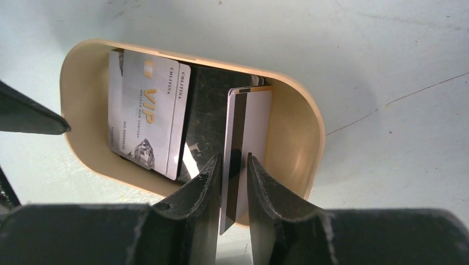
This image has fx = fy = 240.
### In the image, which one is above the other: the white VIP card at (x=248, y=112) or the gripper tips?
the white VIP card at (x=248, y=112)

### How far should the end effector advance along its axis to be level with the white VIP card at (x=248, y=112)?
1.6 cm

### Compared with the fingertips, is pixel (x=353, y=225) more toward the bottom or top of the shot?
bottom

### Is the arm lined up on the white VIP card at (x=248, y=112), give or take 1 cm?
no

